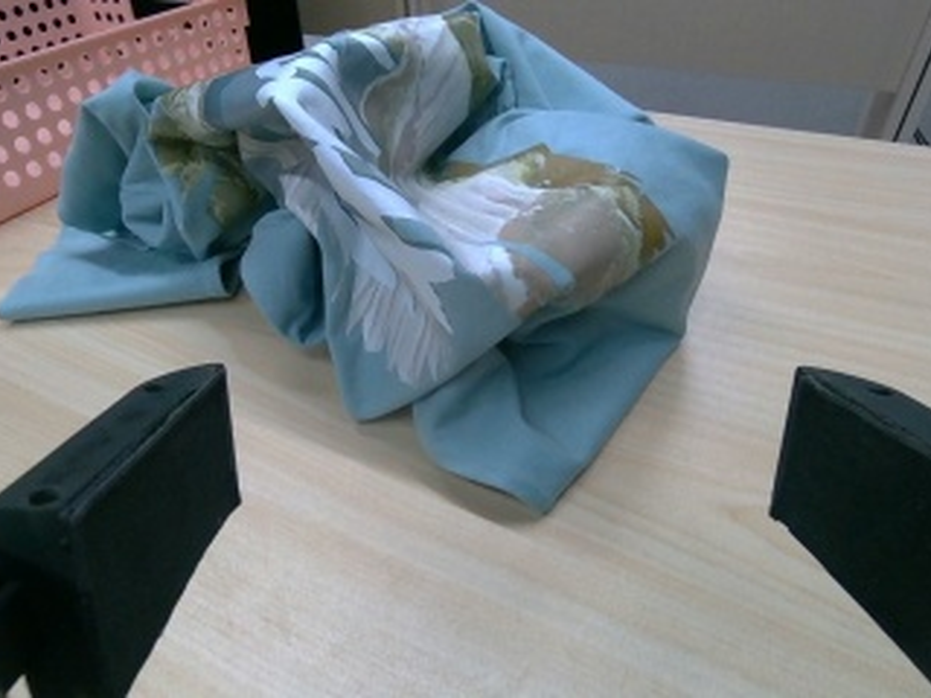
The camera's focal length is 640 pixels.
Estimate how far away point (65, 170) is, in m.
0.304
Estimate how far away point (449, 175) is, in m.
0.259
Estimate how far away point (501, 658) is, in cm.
17.5
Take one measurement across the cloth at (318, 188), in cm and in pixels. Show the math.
Physical span ≈ 27.3 cm
Edges: (86, 105), (685, 321)
Apparent span = √((685 - 86)² + (321 - 105)²) = 637 px
